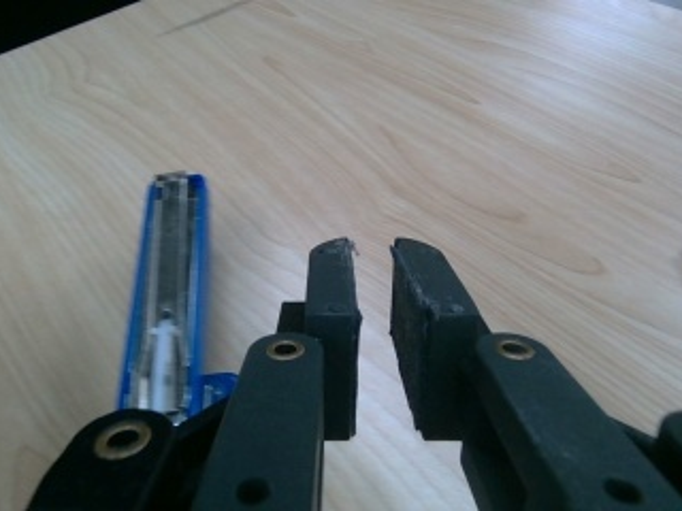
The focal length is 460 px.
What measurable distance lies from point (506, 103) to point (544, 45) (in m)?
0.074

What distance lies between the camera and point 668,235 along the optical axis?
0.211m

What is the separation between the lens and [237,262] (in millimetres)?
217

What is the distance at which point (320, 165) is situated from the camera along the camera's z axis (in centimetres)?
25.5

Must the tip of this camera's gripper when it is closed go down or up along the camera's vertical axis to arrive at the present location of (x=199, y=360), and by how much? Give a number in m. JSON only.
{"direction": "down", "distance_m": 0.028}

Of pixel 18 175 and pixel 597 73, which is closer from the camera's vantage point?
pixel 18 175

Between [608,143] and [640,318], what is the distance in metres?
0.111

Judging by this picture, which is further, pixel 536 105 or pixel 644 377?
pixel 536 105

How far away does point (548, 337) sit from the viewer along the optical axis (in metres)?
0.184

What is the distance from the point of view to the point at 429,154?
10.05 inches

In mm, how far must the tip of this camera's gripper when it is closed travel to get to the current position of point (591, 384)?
112

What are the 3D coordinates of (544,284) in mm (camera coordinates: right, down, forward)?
(87, 12, 199)

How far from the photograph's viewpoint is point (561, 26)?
330 mm

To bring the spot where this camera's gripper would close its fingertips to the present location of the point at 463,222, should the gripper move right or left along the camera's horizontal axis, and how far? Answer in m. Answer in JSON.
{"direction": "right", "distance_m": 0.051}

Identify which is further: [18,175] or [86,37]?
[86,37]

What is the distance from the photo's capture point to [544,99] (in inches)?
10.98

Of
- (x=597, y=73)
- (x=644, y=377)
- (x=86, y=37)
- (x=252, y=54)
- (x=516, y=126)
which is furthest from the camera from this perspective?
(x=86, y=37)

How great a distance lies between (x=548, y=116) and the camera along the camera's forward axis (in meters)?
0.269

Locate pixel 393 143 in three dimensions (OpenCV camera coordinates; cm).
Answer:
(2.9, -6.3, 26.2)

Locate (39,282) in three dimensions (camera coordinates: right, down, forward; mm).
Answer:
(-143, 13, 217)

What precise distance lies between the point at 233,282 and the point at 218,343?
3.1 centimetres

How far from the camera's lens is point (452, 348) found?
0.075m

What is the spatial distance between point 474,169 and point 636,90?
12.5 cm

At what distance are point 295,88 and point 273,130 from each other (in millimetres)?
44

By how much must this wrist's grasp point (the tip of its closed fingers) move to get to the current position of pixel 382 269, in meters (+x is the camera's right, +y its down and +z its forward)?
(0.011, 0.000, 0.097)

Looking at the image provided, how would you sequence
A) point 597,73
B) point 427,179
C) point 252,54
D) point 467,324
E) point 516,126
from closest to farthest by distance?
point 467,324 → point 427,179 → point 516,126 → point 597,73 → point 252,54

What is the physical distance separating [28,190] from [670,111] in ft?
1.206
